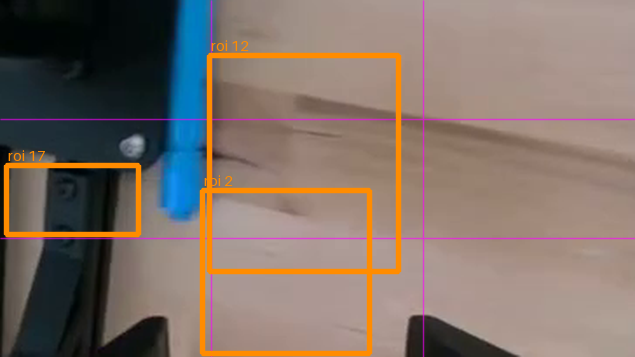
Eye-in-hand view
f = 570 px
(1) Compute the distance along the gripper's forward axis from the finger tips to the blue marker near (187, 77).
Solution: Roughly 12.1 centimeters.
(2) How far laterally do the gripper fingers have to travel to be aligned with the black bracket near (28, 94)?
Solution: Left: 9.3 centimeters.
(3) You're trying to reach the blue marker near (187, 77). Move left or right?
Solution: Left.
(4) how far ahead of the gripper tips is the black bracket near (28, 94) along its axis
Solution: Roughly 12.7 centimeters.
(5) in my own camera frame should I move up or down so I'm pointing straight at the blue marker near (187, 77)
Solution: Up.
